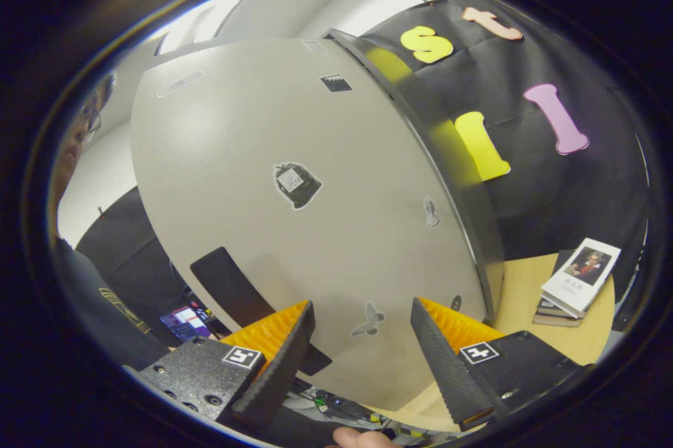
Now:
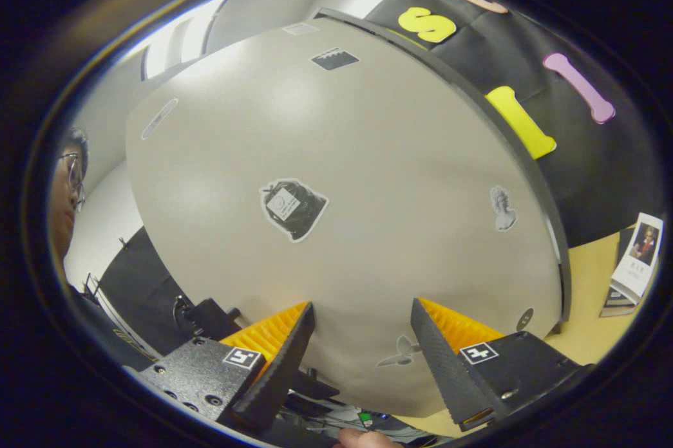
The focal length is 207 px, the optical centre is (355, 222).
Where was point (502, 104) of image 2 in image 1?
[465, 129]
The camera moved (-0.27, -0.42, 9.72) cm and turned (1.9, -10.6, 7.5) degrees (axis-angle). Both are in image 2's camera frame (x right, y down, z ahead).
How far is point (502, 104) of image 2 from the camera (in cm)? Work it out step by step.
Match in image 1: (465, 129)
Lens distortion: too large to triangulate
Estimated depth ≈ 38.6 cm
